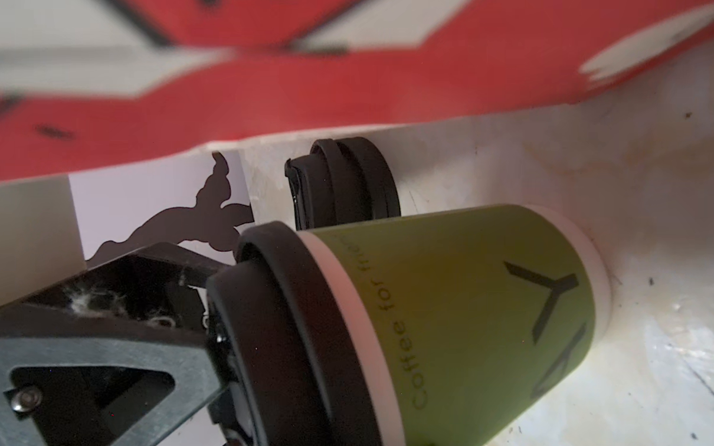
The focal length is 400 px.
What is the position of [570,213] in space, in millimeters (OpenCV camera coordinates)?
(77, -3, 143)

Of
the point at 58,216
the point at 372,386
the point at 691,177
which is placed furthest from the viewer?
the point at 58,216

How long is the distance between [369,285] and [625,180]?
9.0cm

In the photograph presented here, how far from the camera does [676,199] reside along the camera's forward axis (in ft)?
0.373

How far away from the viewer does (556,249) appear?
0.415ft

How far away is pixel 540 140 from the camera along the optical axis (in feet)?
0.486

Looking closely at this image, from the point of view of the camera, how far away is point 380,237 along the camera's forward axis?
111mm

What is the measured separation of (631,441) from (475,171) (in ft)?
0.371

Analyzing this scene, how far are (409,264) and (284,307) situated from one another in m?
0.034

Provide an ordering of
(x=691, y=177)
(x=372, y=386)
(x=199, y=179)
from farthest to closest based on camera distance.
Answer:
1. (x=199, y=179)
2. (x=691, y=177)
3. (x=372, y=386)

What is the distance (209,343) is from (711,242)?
14.2 centimetres

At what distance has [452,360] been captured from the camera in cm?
9.5

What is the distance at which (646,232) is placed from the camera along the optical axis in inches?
4.79

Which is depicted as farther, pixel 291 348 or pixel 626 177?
pixel 626 177

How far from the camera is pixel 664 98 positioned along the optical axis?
112 mm

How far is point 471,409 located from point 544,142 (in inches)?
3.77

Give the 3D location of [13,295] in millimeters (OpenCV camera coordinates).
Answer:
(-129, 26, 148)

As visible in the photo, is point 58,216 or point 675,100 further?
point 58,216

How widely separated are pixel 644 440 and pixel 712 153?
0.303 ft

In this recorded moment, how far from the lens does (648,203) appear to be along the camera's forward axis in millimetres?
120

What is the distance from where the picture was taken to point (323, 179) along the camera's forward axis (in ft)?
0.792

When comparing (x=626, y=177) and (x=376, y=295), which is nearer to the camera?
(x=376, y=295)

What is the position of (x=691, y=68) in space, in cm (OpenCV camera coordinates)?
(8.7, -3.7, 10.6)
